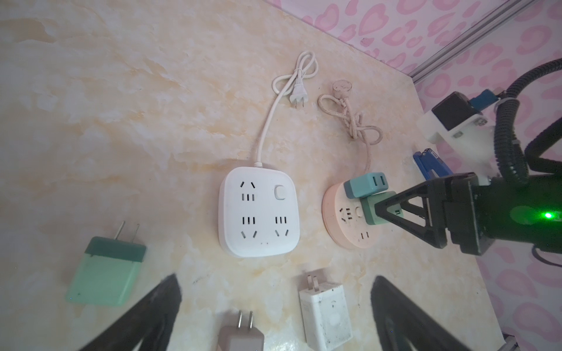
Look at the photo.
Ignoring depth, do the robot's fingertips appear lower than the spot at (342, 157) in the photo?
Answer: Yes
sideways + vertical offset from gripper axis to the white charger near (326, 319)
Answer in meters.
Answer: Right: 0.064 meters; down: 0.155 meters
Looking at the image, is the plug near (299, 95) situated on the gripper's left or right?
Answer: Right
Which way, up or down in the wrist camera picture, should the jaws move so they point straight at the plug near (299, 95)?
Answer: Up
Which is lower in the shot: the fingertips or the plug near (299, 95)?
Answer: The fingertips
